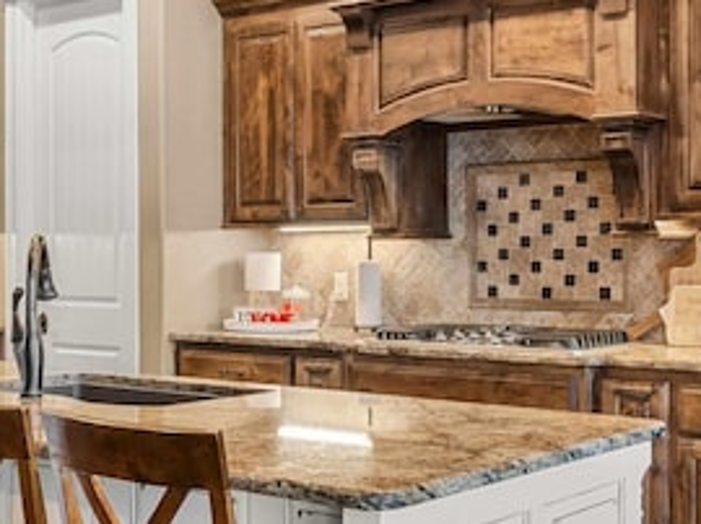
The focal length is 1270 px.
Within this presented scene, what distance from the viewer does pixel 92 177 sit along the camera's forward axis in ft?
19.3

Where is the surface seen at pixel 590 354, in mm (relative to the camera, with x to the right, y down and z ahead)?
(790, 302, 4198)

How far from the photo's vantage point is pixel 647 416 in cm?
407

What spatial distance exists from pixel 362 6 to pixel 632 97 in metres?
1.16

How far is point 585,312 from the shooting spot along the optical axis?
16.2 ft

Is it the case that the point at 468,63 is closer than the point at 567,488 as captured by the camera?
No

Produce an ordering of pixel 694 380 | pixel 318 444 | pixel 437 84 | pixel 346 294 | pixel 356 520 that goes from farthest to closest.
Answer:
pixel 346 294
pixel 437 84
pixel 694 380
pixel 318 444
pixel 356 520

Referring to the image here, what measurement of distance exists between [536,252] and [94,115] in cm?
220

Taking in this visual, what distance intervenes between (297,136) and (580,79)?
151 centimetres

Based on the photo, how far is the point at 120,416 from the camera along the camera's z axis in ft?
8.85

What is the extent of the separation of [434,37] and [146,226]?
5.30 ft

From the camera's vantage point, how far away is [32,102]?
6171mm

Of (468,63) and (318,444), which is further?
(468,63)

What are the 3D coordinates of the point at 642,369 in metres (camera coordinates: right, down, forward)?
(0.93, 0.34, 4.08)

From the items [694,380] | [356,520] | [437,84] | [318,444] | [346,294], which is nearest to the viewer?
[356,520]

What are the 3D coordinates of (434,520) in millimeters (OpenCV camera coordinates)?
(135, 412, 2042)

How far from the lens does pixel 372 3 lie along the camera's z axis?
4820 millimetres

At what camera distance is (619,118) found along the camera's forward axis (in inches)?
170

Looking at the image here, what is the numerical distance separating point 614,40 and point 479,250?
122 centimetres

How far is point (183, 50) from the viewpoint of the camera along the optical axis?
5.57 metres

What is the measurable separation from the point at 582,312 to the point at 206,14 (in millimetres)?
2169

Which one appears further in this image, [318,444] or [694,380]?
[694,380]

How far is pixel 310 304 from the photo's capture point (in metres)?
5.76
